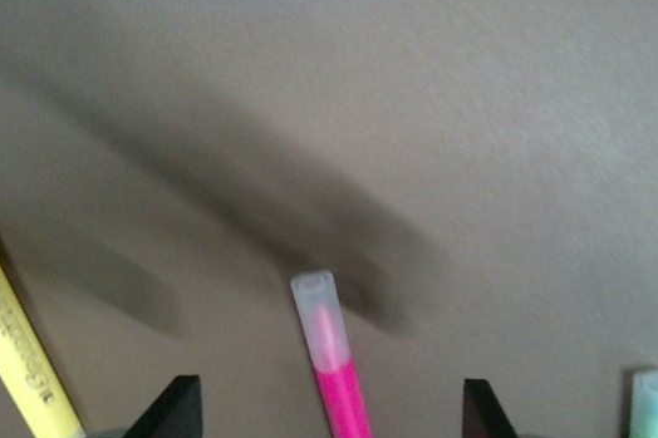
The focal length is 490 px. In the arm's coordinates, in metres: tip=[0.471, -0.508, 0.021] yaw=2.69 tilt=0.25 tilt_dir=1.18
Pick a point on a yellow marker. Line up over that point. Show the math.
Yellow marker: at (14, 349)
Spot straight below the gripper: (334, 380)
Gap right in the picture ≈ -0.115 m
Gap up in the picture ≈ 0.017 m
Picture right, in the arm's axes = (cos(yaw), sin(yaw)) = (cos(2.69), sin(2.69)) = (-0.900, 0.436)
Picture up, in the arm's axes = (-sin(yaw), cos(yaw)) = (-0.436, -0.900)
Move = gap right · picture right + gap up · picture up = -0.115 · (-0.900, 0.436) + 0.017 · (-0.436, -0.900) = (0.096, -0.065) m
Goal = tip + move = (0.471, -0.508) + (0.096, -0.065) = (0.567, -0.573) m
Length of the move = √(0.096² + (-0.065)²) = 0.116 m
Lined up already (within 0.02 m)? 0.116 ≥ 0.02, so no
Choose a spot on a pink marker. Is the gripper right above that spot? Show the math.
Pink marker: at (340, 405)
Spot straight below the gripper: (334, 380)
Gap right in the picture ≈ 0.002 m
Gap up in the picture ≈ -0.013 m
Picture right, in the arm's axes = (cos(yaw), sin(yaw)) = (cos(2.69), sin(2.69)) = (-0.900, 0.436)
Picture up, in the arm's axes = (-sin(yaw), cos(yaw)) = (-0.436, -0.900)
Move = gap right · picture right + gap up · picture up = 0.002 · (-0.900, 0.436) + (-0.013) · (-0.436, -0.900) = (0.004, 0.013) m
Goal = tip + move = (0.471, -0.508) + (0.004, 0.013) = (0.475, -0.495) m
Length of the move = √(0.004² + 0.013²) = 0.014 m
Lined up (within 0.02 m)? 0.014 < 0.02, so yes
